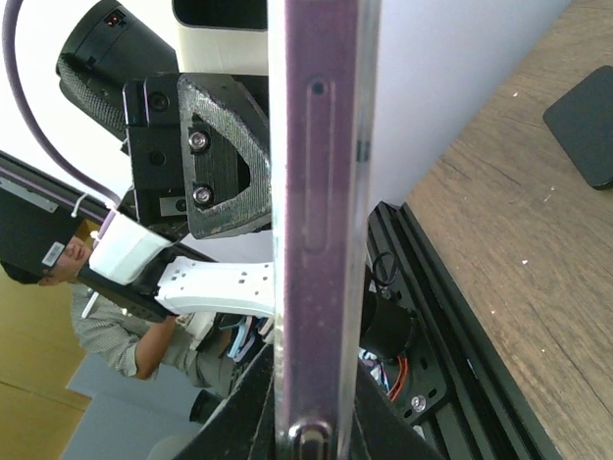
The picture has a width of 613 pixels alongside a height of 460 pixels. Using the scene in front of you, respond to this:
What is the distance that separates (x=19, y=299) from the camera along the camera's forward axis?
309.4 cm

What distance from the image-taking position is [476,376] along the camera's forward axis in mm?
342

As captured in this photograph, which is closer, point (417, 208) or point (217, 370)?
point (417, 208)

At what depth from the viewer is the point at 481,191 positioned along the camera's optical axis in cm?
46.1

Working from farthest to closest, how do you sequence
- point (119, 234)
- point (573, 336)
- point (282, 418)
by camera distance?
point (119, 234)
point (573, 336)
point (282, 418)

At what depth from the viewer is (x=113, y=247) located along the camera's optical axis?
0.40 meters

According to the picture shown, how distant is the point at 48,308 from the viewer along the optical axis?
316.9 cm

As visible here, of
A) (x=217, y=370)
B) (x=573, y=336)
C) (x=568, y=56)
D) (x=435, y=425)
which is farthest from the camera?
(x=217, y=370)

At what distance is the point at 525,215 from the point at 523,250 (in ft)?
0.14

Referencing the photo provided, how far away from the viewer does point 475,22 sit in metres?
0.56

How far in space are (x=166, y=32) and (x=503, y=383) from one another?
0.57m

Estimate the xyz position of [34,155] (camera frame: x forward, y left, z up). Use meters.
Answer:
(0.651, 0.472, 0.130)

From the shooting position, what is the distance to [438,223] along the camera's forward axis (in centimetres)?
50.5

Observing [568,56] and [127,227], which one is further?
[568,56]

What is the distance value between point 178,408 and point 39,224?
294.6cm

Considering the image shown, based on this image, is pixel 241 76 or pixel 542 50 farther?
pixel 542 50

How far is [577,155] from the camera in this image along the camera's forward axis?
35.1cm

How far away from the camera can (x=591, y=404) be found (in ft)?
0.83

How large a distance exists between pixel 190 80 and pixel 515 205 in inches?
14.62

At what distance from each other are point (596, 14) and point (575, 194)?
0.837 feet

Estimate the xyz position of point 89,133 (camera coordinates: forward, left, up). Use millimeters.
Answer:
(626, 360, 160)

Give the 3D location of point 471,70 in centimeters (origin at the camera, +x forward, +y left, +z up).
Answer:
(59.3, -25.6, 24.9)

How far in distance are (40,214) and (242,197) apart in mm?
859
